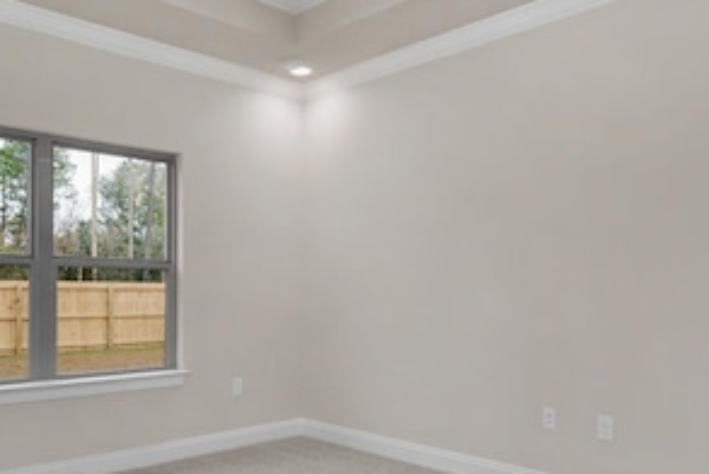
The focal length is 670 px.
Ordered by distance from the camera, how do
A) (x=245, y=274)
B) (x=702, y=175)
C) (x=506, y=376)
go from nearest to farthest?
(x=702, y=175) < (x=506, y=376) < (x=245, y=274)

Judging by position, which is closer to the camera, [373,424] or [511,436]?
[511,436]

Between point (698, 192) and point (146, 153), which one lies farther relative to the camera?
point (146, 153)

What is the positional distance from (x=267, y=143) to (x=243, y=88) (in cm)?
43

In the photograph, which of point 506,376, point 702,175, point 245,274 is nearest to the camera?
point 702,175

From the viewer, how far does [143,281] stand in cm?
433

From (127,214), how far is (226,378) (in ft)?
4.31

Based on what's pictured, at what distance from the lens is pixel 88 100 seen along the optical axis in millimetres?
3969

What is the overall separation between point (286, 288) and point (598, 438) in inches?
95.6

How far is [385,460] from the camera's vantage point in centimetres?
436

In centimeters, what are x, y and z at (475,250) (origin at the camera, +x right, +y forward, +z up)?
(71, 412, -9)

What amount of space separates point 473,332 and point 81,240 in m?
2.45

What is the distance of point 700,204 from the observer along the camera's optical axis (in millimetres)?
3294

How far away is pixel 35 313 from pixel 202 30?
1.94 m

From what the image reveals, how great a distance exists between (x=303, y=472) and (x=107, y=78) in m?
2.68

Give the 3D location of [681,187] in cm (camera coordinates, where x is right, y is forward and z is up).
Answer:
(153, 336, 22)

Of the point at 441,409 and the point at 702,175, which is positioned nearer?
the point at 702,175

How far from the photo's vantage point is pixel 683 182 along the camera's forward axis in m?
3.35

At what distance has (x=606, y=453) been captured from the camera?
3.50 metres

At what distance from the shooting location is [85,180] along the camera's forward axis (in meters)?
4.08

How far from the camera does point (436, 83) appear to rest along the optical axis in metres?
4.39

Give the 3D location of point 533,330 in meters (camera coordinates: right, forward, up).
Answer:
(0.98, 3.83, -0.53)

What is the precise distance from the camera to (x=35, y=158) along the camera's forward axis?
380 centimetres
